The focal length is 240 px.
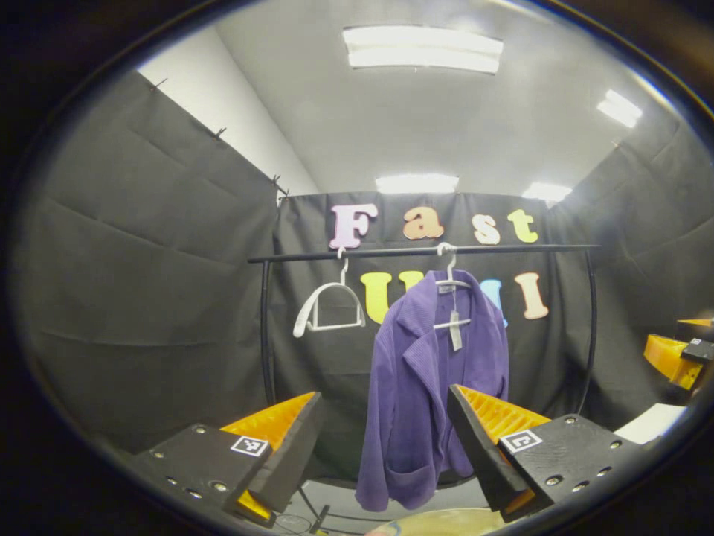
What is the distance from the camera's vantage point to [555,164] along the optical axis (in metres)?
1.870

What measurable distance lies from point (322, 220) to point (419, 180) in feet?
6.894

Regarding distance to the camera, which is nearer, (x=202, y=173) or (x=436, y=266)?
(x=202, y=173)

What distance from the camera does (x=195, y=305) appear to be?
2.685 ft

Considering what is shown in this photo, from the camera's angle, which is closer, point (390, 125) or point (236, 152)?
point (236, 152)

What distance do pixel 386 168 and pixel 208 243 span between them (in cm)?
253.8

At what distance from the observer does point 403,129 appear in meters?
2.074

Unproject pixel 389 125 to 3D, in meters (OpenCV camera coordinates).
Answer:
(0.302, -1.684, 2.043)

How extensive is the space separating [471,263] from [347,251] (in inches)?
31.13

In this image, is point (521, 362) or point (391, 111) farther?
point (391, 111)

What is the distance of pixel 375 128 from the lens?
6.879 ft

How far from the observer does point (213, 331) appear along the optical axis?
875mm

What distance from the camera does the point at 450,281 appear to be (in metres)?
0.490

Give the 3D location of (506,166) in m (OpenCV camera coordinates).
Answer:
(1.840, -1.466, 2.284)

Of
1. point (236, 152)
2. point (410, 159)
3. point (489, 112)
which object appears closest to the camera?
point (236, 152)

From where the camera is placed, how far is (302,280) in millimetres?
1280

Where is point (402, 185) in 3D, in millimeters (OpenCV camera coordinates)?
(597, -1255, 2971)

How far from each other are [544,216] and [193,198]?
1.876 meters

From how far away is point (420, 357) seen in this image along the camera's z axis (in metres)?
0.355

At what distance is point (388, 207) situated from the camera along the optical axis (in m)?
1.414

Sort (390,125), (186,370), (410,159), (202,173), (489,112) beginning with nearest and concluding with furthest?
(186,370), (202,173), (489,112), (390,125), (410,159)

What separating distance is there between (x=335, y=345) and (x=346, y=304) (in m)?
0.245

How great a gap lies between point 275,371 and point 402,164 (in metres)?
2.820
